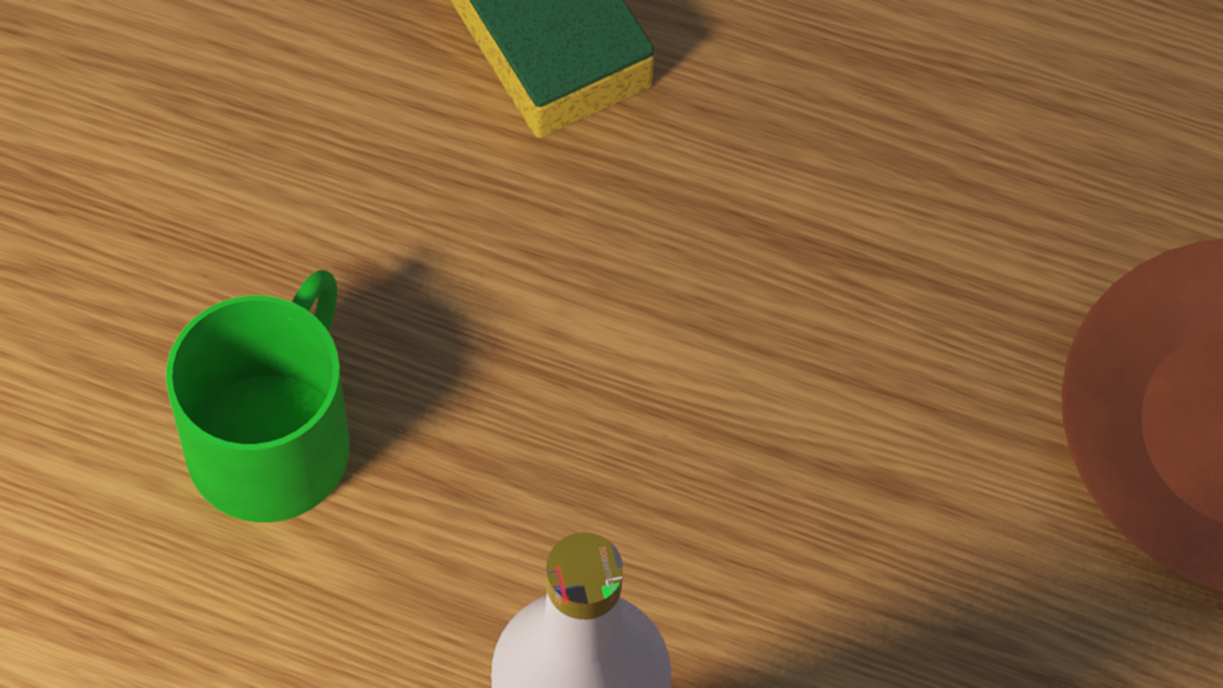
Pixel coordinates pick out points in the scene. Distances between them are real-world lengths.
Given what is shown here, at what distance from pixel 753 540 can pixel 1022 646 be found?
14.3cm

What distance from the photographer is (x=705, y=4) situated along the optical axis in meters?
1.656

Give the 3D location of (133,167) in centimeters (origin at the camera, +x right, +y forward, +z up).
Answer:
(-25.2, 160.3, 9.3)

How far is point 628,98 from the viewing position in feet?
5.342

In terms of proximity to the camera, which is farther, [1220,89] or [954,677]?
[1220,89]

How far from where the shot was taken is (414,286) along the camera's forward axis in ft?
5.167

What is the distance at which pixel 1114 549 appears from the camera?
1516 millimetres

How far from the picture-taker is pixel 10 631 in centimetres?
148.5

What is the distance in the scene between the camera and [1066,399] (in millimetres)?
1530

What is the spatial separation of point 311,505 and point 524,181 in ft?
0.708

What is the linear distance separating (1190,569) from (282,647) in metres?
0.447

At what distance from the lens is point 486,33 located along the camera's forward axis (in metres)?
1.612

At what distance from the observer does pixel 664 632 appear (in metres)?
1.492

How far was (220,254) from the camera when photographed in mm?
1581

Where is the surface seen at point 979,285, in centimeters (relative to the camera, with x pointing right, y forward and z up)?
(19.2, 158.2, 3.1)

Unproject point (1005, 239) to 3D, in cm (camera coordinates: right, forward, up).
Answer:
(20.7, 159.4, 5.5)

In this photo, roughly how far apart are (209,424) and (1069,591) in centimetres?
43.8

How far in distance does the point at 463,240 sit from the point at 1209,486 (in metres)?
0.403

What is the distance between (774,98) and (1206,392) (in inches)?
10.95
